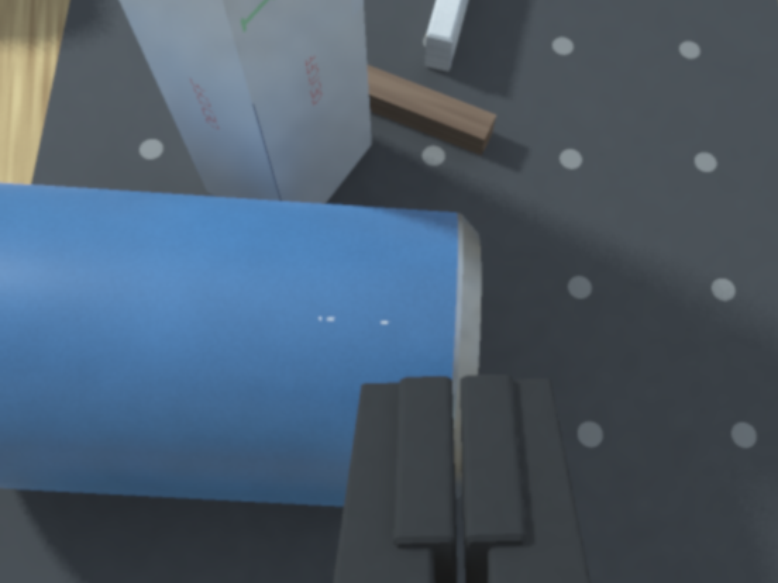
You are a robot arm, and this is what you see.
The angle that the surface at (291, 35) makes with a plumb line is 0 degrees.
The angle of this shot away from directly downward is 20 degrees.
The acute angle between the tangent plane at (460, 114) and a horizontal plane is 0 degrees.
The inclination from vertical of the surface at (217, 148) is 0 degrees.
